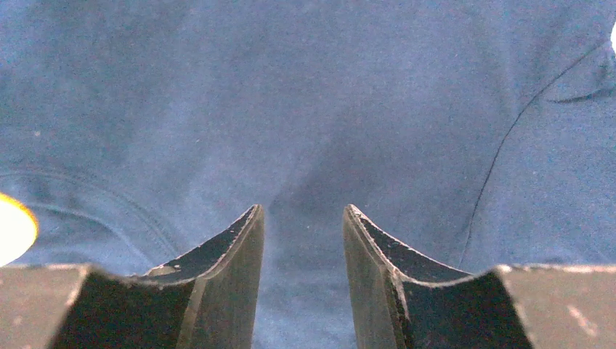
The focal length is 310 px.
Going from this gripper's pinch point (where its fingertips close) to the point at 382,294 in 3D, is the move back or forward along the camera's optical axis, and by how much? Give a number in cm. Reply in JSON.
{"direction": "back", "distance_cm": 8.3}

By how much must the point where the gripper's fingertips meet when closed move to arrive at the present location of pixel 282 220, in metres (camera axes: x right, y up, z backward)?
(-0.011, -0.008, -0.020)

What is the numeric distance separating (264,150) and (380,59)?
77 millimetres

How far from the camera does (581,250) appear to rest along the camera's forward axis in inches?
6.83

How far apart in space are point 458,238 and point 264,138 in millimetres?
118

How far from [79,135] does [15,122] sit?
1.27 inches

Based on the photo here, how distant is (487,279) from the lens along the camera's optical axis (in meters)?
0.034

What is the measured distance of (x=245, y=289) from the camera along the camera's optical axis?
3.71 inches

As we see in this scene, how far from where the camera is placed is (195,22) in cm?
15.7

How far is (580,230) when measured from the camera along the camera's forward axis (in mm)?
172

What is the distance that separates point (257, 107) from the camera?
163mm

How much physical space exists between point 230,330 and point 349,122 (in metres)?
0.118

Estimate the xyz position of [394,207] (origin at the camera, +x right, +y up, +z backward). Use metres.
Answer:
(0.048, -0.017, -0.170)

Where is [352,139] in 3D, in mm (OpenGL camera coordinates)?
(24, 19, -166)

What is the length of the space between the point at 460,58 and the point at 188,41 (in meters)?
0.141

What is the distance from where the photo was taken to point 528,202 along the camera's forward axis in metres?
0.171

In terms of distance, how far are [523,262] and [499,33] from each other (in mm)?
125

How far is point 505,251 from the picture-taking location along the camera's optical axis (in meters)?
0.172

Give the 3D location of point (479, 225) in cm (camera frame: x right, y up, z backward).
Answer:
(9.5, -2.7, -17.1)

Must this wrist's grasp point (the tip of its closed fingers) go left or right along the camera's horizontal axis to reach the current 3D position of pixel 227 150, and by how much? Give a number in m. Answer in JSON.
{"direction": "left", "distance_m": 0.040}

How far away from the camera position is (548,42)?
0.163 meters

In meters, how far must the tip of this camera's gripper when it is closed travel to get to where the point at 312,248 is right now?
0.032
